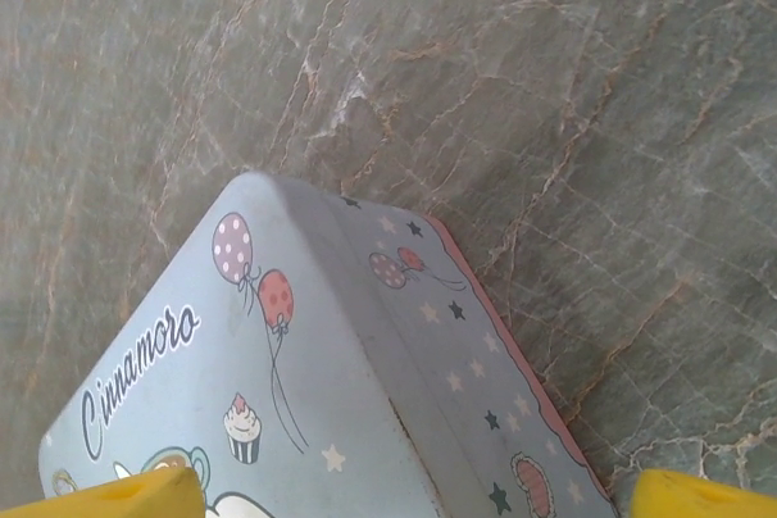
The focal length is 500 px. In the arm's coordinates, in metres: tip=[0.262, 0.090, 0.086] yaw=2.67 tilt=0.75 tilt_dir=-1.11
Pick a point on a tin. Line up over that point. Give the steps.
Tin: pixel (371, 423)
Going straight down, the gripper lands at: (426, 487)
Error right in the image ≈ -0.010 m
Error up in the image ≈ 0.012 m
Image right, in the arm's axes = (cos(yaw), sin(yaw)) = (cos(2.67), sin(2.67)) = (-0.891, 0.454)
Image up, in the arm's axes = (-sin(yaw), cos(yaw)) = (-0.454, -0.891)
Move = error right × image right + error up × image up = -0.010 × (-0.891, 0.454) + 0.012 × (-0.454, -0.891) = (0.003, -0.015) m
Target = tip + move = (0.262, 0.090) + (0.003, -0.015) = (0.265, 0.075) m
Distance to move = √(0.003² + (-0.015)²) = 0.015 m
Lined up already (within 0.02 m)? 0.015 < 0.02, so yes
